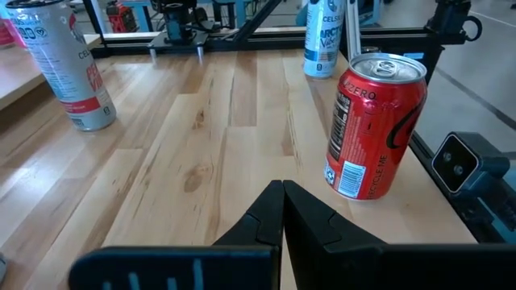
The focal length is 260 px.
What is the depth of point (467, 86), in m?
2.305
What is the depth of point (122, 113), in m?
0.395
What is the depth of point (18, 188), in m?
0.278
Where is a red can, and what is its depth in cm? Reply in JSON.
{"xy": [375, 125], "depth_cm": 19.4}
